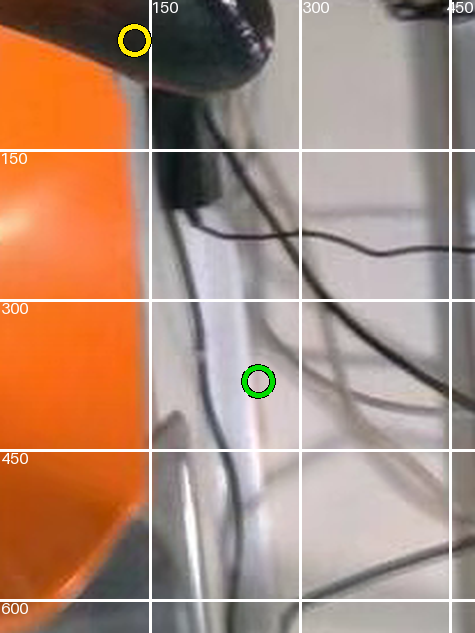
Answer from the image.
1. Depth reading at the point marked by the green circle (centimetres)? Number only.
71.4
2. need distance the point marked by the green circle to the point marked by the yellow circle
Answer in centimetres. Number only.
62.9
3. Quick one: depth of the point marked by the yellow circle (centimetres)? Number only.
9.1
